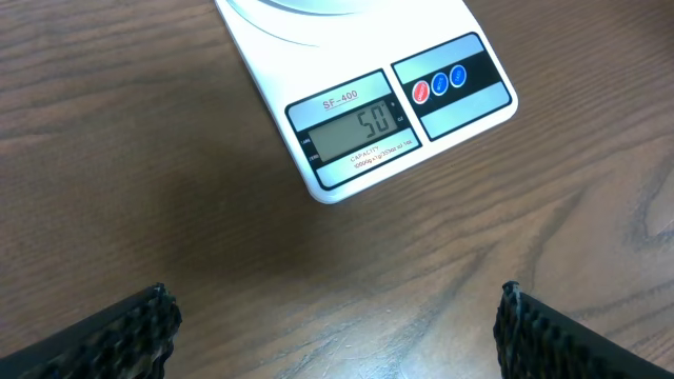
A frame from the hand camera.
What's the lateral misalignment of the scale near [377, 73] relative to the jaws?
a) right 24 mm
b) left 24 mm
a)
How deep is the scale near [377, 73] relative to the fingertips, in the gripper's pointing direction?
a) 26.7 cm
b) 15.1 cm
b)
